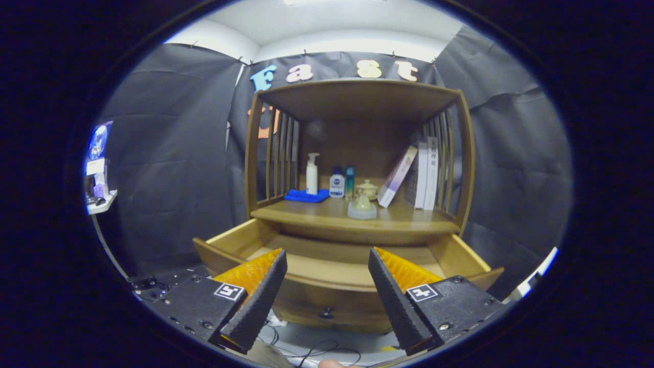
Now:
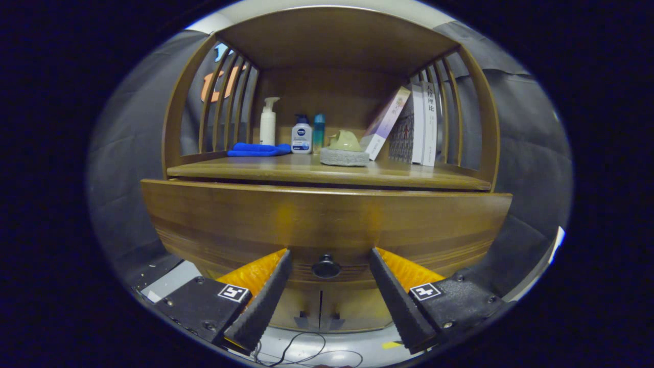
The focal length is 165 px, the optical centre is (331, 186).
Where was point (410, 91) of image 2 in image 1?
[417, 149]
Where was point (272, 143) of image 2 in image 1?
[315, 191]
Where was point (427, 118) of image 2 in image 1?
[429, 172]
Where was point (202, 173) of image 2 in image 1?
[278, 220]
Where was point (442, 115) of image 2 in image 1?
[442, 164]
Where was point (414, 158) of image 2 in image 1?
[417, 205]
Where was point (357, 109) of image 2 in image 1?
[379, 160]
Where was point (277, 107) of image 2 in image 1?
[318, 160]
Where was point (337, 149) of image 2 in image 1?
[357, 209]
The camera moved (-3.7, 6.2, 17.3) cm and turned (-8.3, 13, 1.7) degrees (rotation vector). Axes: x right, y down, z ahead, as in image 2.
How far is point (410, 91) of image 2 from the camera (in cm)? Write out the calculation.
In image 1: (417, 149)
Lens distortion: too large to triangulate
Estimated depth ≈ 30.1 cm
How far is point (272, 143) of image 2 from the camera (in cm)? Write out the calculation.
In image 1: (315, 191)
Lens distortion: too large to triangulate
Estimated depth ≈ 41.4 cm
